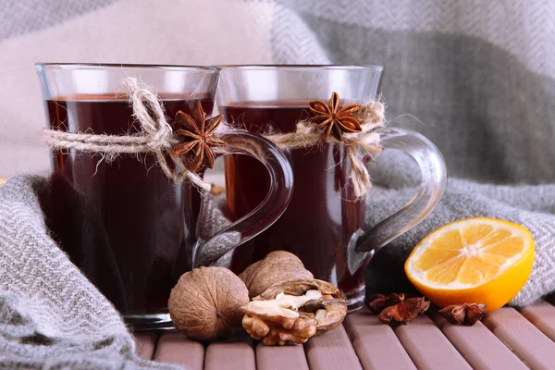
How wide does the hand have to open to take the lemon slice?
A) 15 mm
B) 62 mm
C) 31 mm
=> B
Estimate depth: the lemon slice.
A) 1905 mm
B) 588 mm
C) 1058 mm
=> B
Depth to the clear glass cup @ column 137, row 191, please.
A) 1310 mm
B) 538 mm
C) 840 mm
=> B
